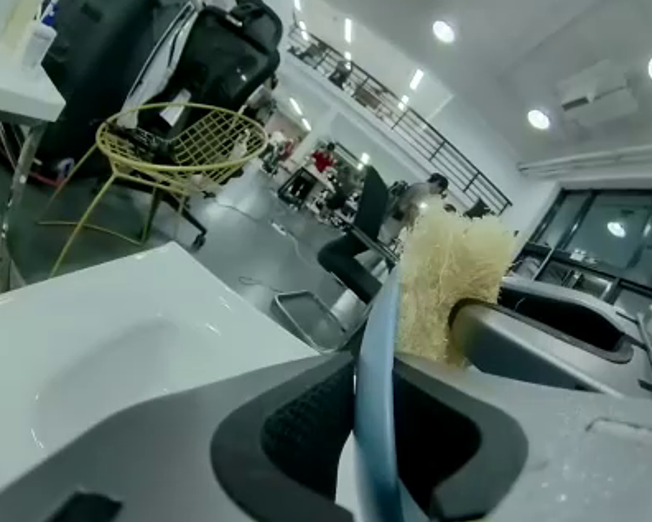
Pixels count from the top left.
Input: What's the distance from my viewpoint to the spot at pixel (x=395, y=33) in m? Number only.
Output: 4.41
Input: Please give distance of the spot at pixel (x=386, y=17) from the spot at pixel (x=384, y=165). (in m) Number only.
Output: 3.77
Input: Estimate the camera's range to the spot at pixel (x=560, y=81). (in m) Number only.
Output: 2.70
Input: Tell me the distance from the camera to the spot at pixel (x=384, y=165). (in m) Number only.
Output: 5.21
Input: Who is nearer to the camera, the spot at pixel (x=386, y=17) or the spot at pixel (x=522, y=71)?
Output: spot at pixel (x=522, y=71)
